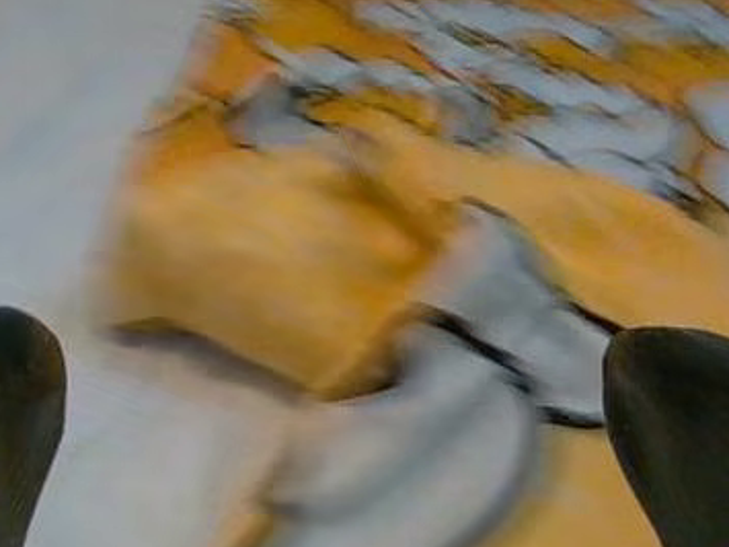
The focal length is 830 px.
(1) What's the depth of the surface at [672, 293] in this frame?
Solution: Roughly 29.4 cm
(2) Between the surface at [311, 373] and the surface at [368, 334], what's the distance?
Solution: Roughly 2.9 cm
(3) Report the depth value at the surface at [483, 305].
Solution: Roughly 26.8 cm
